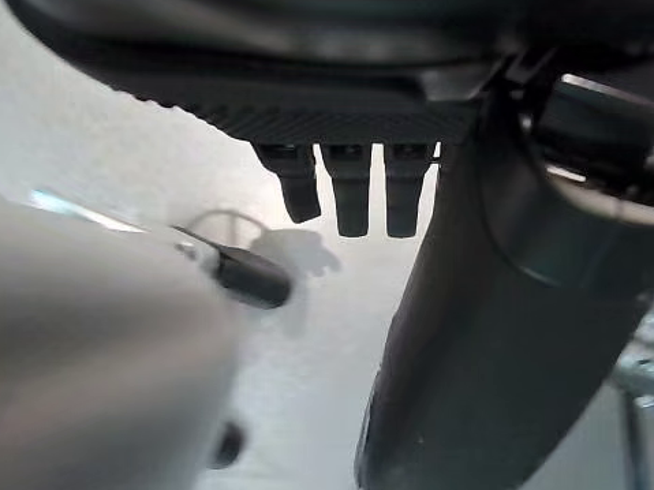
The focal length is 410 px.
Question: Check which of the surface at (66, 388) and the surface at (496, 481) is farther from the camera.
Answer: The surface at (66, 388) is further.

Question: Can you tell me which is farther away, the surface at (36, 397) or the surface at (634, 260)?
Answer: I'd go with the surface at (36, 397).

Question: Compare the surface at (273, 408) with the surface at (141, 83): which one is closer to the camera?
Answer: The surface at (141, 83), it seems.

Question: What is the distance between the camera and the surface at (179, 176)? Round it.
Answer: 59 cm.

